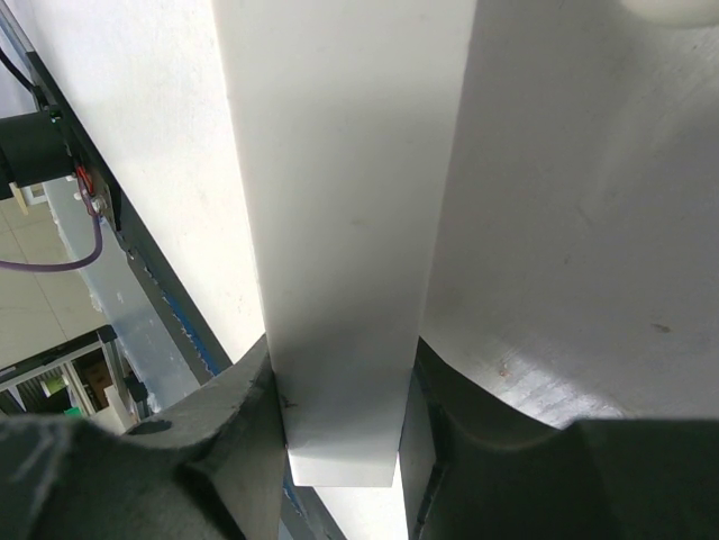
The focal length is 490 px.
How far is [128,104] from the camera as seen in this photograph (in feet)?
0.987

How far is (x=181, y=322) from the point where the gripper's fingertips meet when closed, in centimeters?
29.8

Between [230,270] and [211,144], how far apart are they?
7.3 cm

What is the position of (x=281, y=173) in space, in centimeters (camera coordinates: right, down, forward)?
(-1.2, -1.5, 7.5)

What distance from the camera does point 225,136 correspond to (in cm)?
21.5

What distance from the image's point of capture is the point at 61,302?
2.480 meters

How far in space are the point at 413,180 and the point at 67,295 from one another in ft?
9.448

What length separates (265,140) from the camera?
0.071m

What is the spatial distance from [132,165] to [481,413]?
0.340 m

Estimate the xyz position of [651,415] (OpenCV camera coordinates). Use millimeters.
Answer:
(64, 32, 108)

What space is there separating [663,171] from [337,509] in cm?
26.5

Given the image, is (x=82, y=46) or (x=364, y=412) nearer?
(x=364, y=412)

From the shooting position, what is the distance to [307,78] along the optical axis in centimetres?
6.5

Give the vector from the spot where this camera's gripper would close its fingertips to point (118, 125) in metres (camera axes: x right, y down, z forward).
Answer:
(-0.164, -0.120, 0.185)

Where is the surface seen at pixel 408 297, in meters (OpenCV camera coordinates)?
(0.009, 0.005, 0.092)

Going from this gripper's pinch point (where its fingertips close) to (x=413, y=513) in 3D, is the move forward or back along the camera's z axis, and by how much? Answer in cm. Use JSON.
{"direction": "back", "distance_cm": 4.8}

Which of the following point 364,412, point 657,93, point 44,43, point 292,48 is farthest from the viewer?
point 44,43

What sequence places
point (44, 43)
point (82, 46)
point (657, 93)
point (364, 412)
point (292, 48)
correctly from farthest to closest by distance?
point (44, 43) > point (82, 46) > point (364, 412) > point (657, 93) > point (292, 48)

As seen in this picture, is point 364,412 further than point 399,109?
Yes

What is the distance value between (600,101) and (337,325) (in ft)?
0.215

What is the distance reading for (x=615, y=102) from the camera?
0.090 m

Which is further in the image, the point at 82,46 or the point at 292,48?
the point at 82,46

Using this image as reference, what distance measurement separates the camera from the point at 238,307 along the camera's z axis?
11.23 inches

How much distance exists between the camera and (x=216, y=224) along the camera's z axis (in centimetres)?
26.2

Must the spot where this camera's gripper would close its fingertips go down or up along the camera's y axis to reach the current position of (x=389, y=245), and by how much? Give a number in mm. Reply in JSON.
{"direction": "up", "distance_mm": 23}

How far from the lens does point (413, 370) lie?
10.4 centimetres

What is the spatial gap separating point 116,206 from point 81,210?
0.719ft
